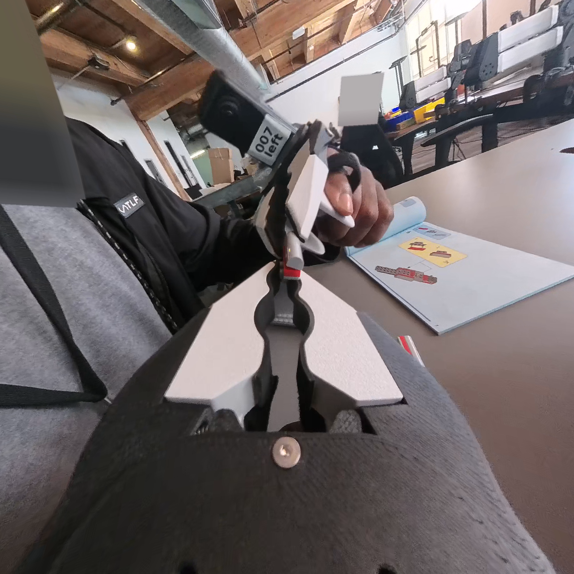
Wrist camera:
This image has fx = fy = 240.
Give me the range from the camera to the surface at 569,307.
17cm
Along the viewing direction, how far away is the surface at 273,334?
29cm
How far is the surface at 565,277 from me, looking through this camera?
19cm
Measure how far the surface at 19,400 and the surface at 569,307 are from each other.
38cm
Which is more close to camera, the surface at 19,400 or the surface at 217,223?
the surface at 19,400
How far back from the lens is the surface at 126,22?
329cm
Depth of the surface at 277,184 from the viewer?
21cm
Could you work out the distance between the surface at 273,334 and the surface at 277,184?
17cm
